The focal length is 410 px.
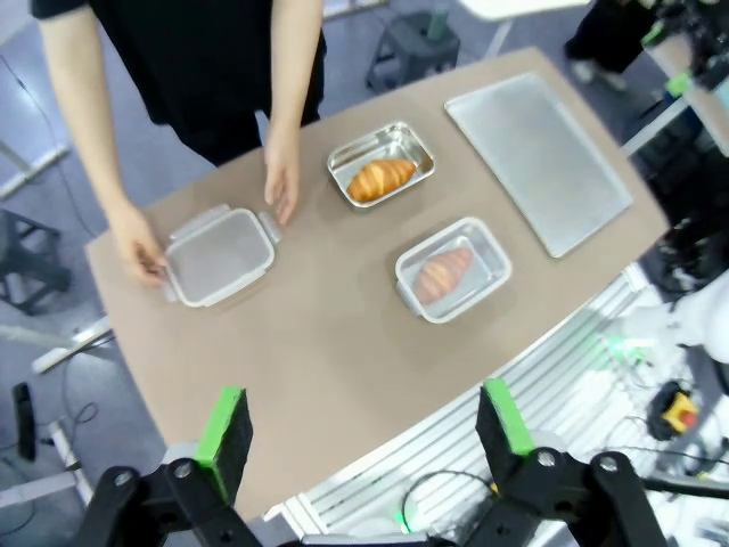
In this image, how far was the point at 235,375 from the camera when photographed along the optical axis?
664 millimetres

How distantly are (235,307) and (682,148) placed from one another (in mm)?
2400

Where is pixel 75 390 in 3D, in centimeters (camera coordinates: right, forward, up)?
(-124.1, 143.2, -47.5)

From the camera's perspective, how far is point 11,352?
142.2cm

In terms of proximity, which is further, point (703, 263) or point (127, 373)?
point (703, 263)

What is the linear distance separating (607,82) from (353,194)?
2376mm

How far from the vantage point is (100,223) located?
1.609m

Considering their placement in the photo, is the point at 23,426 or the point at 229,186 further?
the point at 23,426

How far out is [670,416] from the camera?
81.4 cm

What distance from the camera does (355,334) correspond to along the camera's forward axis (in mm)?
703

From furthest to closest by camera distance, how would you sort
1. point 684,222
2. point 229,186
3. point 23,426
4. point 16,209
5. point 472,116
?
point 684,222 > point 16,209 > point 23,426 > point 472,116 > point 229,186

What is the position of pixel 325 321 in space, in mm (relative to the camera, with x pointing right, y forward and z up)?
(-67, 702, -72)

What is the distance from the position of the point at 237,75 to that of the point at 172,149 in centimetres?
124.2

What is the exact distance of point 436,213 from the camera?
77.5 cm

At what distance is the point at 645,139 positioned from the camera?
1559 millimetres

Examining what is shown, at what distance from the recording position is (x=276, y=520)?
1.354 metres

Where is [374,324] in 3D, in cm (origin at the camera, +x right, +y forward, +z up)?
(1.7, 71.0, -7.6)

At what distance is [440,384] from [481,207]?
35.1 cm

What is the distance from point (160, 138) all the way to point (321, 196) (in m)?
1.415

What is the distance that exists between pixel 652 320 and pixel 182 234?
1022 mm

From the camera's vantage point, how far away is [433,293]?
0.701 meters

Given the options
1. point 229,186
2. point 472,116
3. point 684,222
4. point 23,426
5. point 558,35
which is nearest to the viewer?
point 229,186
